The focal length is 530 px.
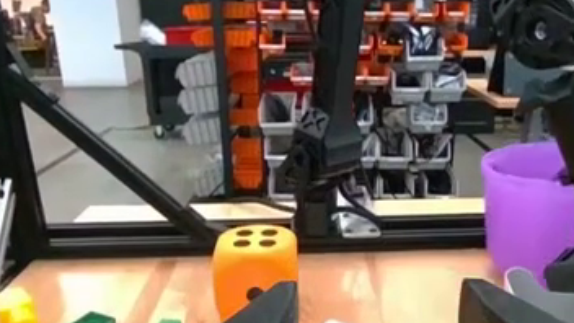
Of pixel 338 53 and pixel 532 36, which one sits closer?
pixel 532 36

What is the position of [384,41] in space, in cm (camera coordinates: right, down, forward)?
(39.6, -48.0, 215.2)

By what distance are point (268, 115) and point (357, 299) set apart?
1920 millimetres

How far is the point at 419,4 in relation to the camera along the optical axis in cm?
212.2

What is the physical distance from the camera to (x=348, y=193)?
0.700 metres

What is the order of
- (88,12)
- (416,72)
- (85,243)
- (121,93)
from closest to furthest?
1. (85,243)
2. (416,72)
3. (88,12)
4. (121,93)

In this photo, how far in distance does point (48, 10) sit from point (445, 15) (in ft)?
12.666

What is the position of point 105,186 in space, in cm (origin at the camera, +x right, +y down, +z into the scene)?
(-105.7, 15.5, 317.8)

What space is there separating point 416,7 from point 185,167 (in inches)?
66.06

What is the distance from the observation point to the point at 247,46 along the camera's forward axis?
8.095 feet

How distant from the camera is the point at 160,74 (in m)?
3.687

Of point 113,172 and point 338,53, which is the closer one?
point 338,53

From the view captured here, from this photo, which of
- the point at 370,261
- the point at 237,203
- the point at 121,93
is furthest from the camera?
the point at 121,93

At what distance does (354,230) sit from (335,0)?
0.281 metres

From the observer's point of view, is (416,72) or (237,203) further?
(416,72)

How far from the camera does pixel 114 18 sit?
15.358 feet

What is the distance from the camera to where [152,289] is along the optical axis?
0.590 m

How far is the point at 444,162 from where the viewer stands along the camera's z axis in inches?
90.27

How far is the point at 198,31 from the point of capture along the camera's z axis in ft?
8.701

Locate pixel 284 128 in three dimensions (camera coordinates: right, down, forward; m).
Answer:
(-0.004, -0.139, 2.296)

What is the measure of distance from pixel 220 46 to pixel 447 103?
1060 millimetres

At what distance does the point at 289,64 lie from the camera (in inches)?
90.29

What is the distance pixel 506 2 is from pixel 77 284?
1.727 ft
